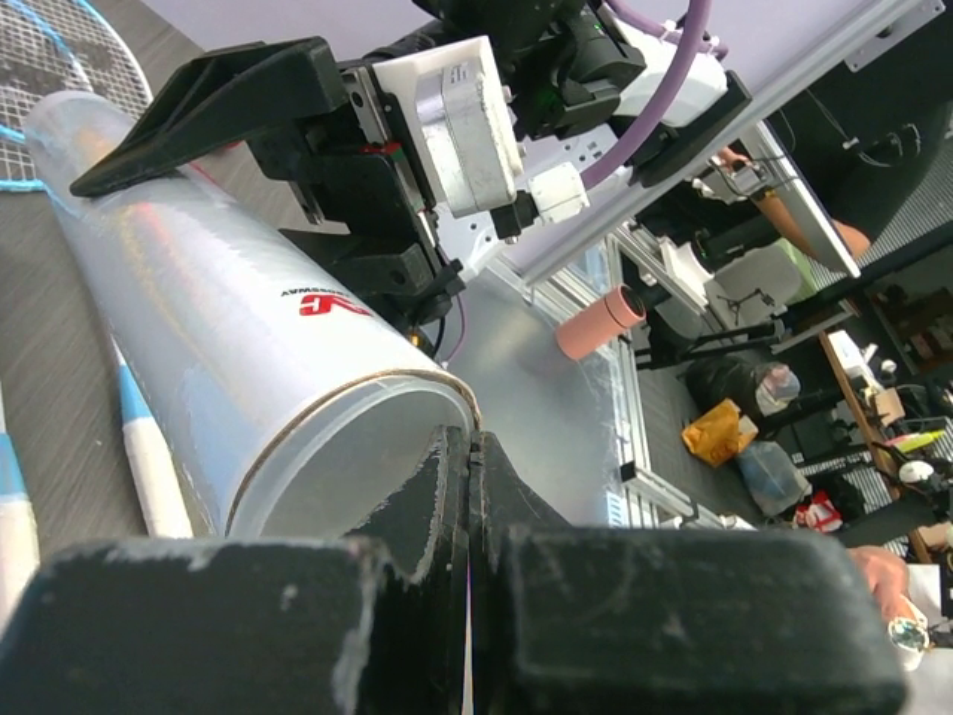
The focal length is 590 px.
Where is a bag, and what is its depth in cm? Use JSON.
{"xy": [719, 432], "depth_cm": 326.9}
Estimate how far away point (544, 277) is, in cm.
97.7
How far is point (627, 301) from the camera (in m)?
0.907
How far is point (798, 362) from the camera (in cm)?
338.3
